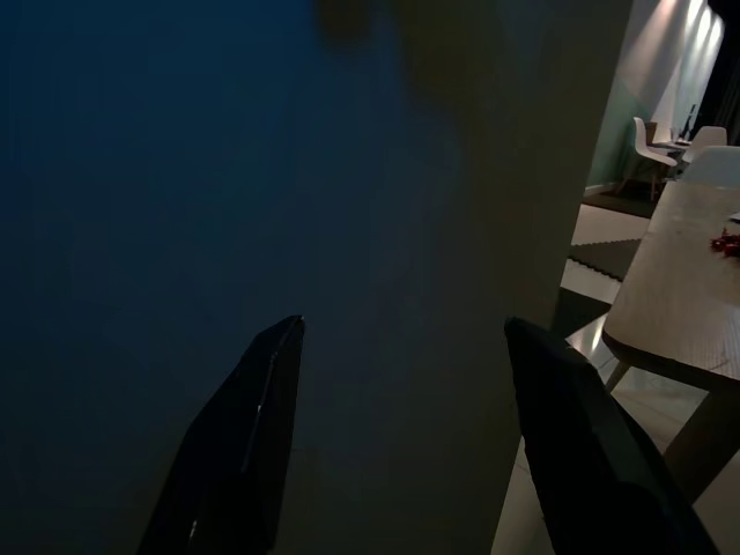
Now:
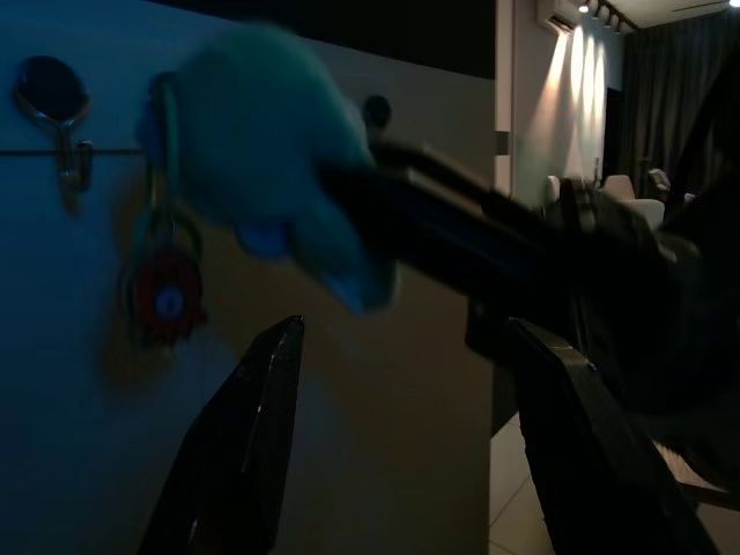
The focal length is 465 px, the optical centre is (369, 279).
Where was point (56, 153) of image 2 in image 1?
out of view
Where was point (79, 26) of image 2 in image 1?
out of view
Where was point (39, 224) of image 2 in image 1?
out of view
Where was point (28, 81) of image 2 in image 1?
out of view
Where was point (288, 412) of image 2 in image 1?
on the gripper
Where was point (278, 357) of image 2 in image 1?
on the gripper
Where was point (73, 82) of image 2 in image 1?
out of view
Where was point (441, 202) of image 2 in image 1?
out of view
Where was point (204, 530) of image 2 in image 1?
on the gripper
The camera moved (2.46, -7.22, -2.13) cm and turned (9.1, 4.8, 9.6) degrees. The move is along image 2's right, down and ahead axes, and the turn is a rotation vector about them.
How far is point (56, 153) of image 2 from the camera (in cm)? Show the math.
In image 1: out of view, so can't triangulate
Depth ≈ 16.5 cm
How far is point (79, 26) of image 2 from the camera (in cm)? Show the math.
In image 1: out of view, so can't triangulate
Depth ≈ 16.6 cm
